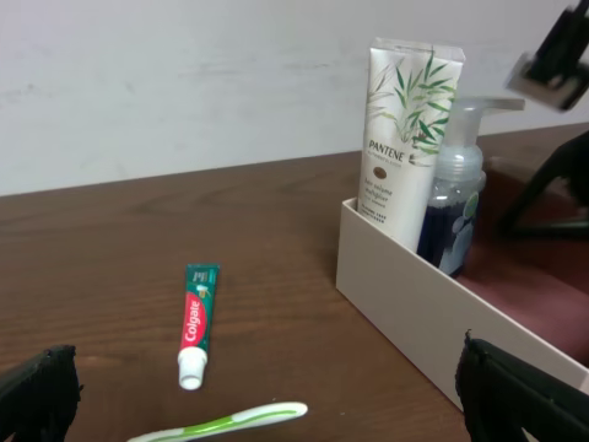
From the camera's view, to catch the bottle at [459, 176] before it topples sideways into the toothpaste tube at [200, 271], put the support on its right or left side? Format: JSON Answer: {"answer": "left"}
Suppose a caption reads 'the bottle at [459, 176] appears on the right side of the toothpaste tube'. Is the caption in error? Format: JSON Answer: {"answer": "no"}
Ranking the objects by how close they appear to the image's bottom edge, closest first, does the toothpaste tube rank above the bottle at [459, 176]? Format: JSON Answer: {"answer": "yes"}
